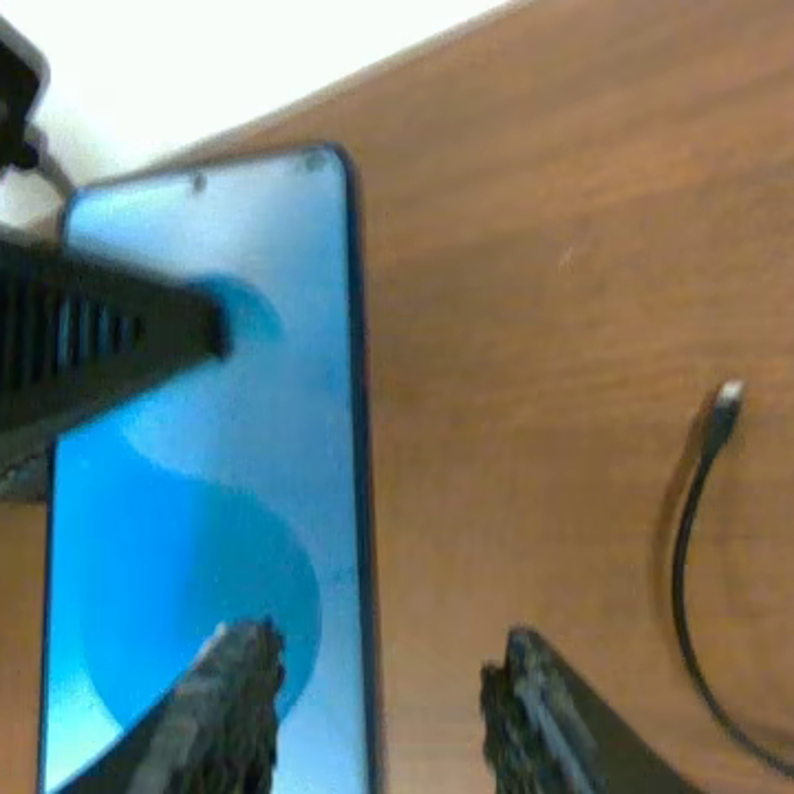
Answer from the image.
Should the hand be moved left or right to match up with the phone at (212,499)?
Confirmed: left.
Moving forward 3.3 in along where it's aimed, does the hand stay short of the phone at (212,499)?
No.
